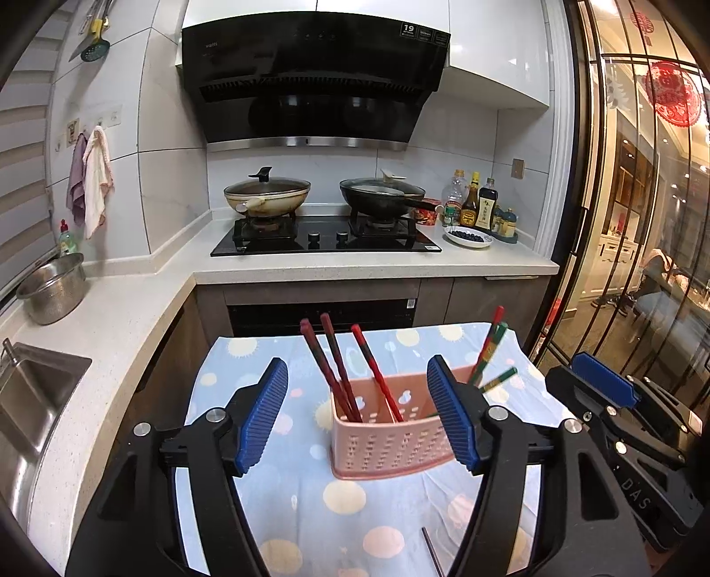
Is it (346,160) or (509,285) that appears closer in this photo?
(509,285)

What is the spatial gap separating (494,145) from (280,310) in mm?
1359

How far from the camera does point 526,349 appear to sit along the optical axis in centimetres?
114.2

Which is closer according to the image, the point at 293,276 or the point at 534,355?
the point at 293,276

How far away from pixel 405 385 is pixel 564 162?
109.9cm

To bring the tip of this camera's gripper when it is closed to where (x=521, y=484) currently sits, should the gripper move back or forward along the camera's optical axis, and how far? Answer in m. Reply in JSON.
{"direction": "back", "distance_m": 0.082}

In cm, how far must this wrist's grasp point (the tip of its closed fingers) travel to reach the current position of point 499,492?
9.2

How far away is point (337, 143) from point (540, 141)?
3.001 feet

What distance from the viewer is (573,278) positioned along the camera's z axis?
85.5cm

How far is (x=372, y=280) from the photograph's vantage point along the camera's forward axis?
0.795 m

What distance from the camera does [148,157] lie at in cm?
54.7

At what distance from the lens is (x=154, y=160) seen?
0.583 metres

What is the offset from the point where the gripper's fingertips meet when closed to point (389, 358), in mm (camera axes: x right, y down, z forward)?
(66, 102, 386)

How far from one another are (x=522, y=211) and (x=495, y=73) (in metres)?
0.657

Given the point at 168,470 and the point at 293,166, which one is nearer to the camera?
the point at 168,470

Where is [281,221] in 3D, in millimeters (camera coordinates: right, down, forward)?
(-282, -253, 995)

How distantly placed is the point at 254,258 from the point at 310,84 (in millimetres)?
645

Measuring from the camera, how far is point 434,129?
1135 mm

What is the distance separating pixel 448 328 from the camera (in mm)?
605

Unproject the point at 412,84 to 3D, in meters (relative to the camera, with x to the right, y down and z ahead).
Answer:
(0.197, -0.701, 0.732)

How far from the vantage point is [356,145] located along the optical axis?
3.545 feet

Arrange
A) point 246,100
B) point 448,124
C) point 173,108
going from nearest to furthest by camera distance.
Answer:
1. point 173,108
2. point 246,100
3. point 448,124

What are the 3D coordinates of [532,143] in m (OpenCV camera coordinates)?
(0.811, -0.662, 0.927)

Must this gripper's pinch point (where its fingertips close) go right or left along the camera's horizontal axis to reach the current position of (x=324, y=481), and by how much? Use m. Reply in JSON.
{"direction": "left", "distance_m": 0.041}

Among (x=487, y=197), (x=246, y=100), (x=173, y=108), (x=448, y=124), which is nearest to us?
(x=173, y=108)

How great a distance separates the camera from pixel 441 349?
21.53 inches

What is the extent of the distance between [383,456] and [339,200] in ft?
3.746
